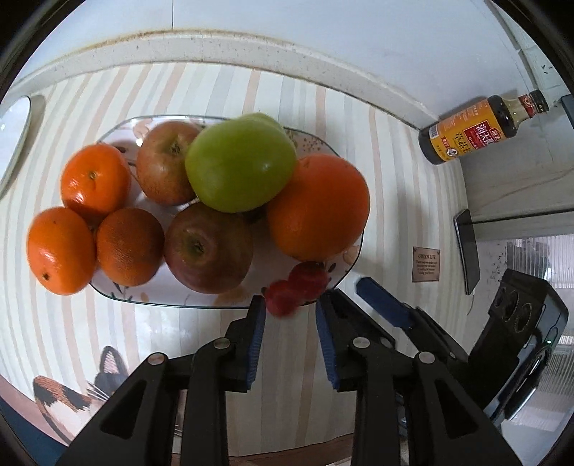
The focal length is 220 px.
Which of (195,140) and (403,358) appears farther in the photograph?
(195,140)

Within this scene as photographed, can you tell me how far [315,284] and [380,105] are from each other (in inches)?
11.01

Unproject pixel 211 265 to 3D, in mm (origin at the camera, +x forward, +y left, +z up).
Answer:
(123, 46, -13)

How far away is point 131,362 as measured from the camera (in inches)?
5.77

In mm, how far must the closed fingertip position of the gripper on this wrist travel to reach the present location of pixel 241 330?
46

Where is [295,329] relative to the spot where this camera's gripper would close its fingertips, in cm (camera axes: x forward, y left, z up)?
(7.2, -0.6, -4.8)

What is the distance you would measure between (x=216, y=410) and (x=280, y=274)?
5.64 inches

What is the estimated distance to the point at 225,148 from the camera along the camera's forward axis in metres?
0.092

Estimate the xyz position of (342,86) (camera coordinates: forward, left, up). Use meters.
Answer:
(0.233, -0.072, 0.211)

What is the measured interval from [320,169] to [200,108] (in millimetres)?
152

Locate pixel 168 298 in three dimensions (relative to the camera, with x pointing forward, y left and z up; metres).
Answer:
(0.146, 0.091, -0.041)

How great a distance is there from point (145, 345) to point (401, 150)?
15.42 inches

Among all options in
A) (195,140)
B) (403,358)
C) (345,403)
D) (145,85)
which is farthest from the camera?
(345,403)

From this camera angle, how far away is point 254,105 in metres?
0.202

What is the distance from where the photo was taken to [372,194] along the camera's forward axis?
0.799 feet

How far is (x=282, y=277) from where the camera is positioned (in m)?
0.187

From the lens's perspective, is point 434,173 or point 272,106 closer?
point 272,106

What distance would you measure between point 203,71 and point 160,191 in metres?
0.178

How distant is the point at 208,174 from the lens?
0.315ft

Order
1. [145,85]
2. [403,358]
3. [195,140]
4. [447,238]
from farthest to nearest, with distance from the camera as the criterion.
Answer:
1. [447,238]
2. [145,85]
3. [195,140]
4. [403,358]

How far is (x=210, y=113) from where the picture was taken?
18.6 centimetres

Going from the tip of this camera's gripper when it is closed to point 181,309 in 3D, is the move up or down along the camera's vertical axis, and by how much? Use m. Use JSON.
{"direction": "down", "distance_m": 0.022}

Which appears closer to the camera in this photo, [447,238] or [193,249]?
[193,249]

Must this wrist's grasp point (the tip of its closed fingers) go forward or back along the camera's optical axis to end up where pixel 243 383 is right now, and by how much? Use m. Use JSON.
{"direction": "back", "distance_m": 0.067}

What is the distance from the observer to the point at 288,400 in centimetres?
19.5

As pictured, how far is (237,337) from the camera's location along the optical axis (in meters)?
0.085

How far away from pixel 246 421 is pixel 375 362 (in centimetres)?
20.4
